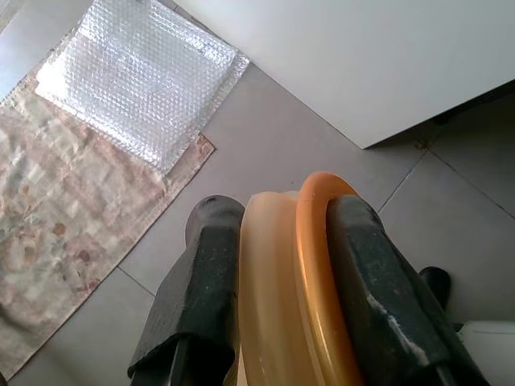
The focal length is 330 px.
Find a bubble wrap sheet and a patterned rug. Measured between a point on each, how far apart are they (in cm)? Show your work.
Bubble wrap sheet: pixel (140, 72), depth ≈ 63.0 cm
Patterned rug: pixel (81, 200), depth ≈ 64.1 cm
Gap across the image ≈ 27.7 cm
Depth gap = 64.1 − 63.0 = 1.1 cm
Total distance = √(gap across the image² + depth gap²) = √(27.7² + 1.1²) = 27.7 cm
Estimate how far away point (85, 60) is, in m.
0.632
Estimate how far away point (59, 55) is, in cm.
63.6
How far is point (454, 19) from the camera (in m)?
0.259
